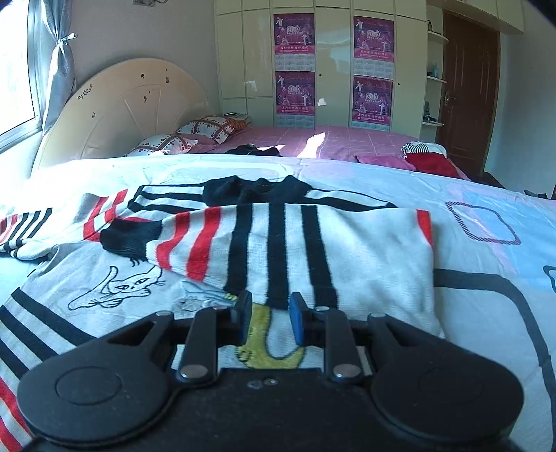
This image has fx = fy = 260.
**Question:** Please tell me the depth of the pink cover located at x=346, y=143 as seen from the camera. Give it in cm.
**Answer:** Depth: 145.2 centimetres.

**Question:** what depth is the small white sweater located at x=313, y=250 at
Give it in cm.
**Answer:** Roughly 25.0 centimetres from the viewpoint.

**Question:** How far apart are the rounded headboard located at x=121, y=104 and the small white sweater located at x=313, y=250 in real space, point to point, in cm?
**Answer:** About 151.9 centimetres, straight-line.

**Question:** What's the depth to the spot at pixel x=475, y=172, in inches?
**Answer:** 102.1 inches or so.

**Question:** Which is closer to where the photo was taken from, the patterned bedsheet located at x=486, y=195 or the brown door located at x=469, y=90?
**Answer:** Closer: the patterned bedsheet

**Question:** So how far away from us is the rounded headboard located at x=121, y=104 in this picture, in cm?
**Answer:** Approximately 116.6 centimetres.

